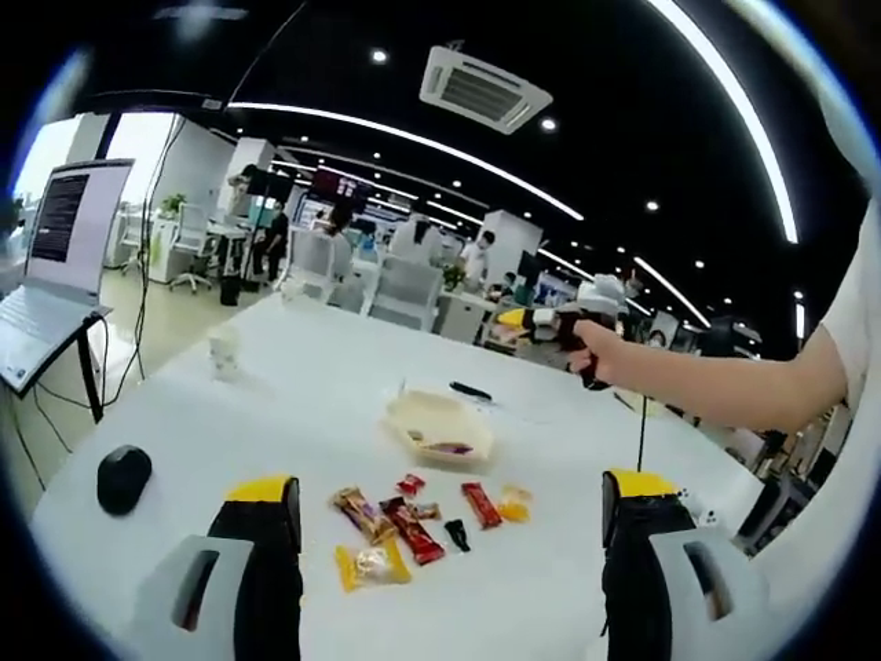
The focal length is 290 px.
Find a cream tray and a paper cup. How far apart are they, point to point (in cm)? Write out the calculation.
Cream tray: pixel (438, 413), depth ≈ 59.1 cm
Paper cup: pixel (225, 354), depth ≈ 39.7 cm
Difference across the image ≈ 38.6 cm
Depth difference = 59.1 - 39.7 = 19.4 cm
Straight-line distance = sqrt(difference across the image^2 + depth difference^2) = sqrt(38.6^2 + 19.4^2) = 43.2 cm
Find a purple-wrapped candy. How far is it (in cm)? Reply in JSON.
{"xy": [449, 448], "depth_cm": 46.4}
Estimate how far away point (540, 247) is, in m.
5.410
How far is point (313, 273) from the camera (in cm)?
195.8
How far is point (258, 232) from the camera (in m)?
3.152
